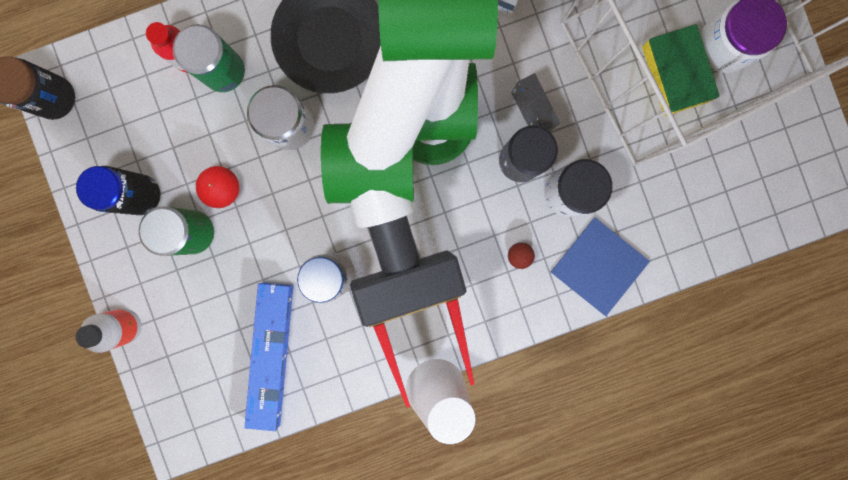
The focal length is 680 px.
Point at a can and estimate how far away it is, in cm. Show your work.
Pixel: (208, 58)
Edge pixels: (192, 75), (225, 42)
Apparent span = sqrt((225 - 192)^2 + (75 - 42)^2) = 47 px
Actual span ≈ 6.2 cm
Distance = focal length * actual span / apparent span = 680 * 6.2 / 47 = 89.7 cm
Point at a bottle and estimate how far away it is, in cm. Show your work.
Pixel: (109, 330)
Edge pixels: (104, 313), (112, 348)
Apparent span = sqrt((112 - 104)^2 + (348 - 313)^2) = 36 px
Actual span ≈ 5.0 cm
Distance = focal length * actual span / apparent span = 680 * 5.0 / 36 = 94.4 cm
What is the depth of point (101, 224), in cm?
102.2
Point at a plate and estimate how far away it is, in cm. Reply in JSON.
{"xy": [326, 42], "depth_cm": 101.9}
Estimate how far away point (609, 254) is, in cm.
101.6
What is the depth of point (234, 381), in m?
1.022
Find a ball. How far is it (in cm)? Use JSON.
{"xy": [521, 255], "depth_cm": 98.3}
